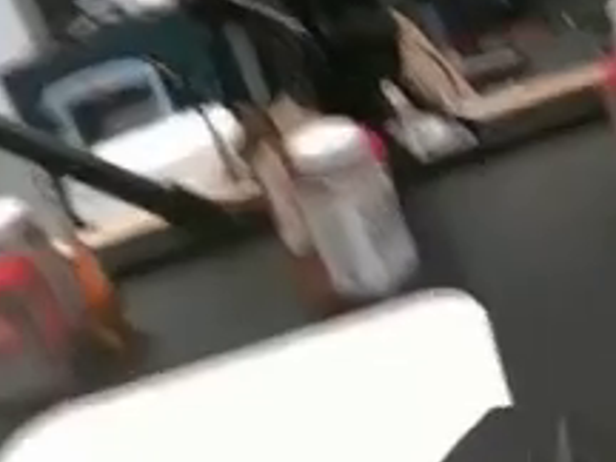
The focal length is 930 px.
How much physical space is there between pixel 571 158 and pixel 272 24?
0.873 feet

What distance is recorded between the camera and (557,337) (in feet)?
1.534

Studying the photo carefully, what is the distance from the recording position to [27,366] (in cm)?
64.1

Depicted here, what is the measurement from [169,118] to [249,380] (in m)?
2.428

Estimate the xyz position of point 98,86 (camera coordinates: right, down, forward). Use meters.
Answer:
(-0.608, -0.425, 2.925)

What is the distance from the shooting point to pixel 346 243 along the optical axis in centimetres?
55.1

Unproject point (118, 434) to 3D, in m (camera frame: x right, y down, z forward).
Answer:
(-0.073, 0.081, 0.376)

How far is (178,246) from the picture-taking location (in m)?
0.782

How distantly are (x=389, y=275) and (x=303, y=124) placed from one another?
0.704ft

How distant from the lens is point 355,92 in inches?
28.34

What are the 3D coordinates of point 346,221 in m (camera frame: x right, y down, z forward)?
(0.024, -0.005, 0.547)

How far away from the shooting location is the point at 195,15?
0.914 m

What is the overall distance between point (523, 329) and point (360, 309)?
0.119m

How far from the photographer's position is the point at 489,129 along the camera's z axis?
30.11 inches

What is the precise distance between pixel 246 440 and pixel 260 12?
0.511 meters

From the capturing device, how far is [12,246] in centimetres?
66.0

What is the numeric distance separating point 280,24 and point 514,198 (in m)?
0.237

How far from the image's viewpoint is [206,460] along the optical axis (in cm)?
37.3
